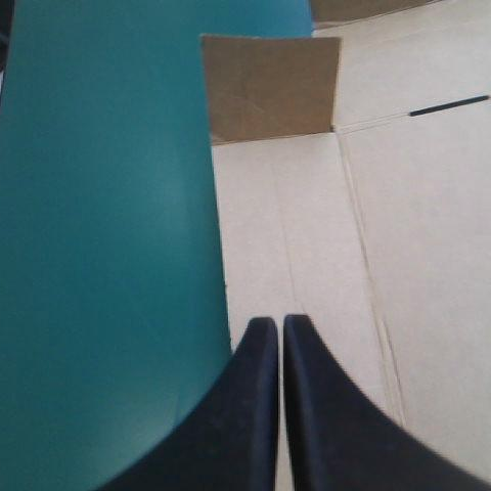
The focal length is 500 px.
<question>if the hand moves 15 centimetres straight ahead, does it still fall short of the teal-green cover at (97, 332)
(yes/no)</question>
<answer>Yes.</answer>
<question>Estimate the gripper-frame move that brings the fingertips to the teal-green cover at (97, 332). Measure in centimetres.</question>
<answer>It's 13.4 centimetres left, 14.6 centimetres down and 23.3 centimetres forward.</answer>
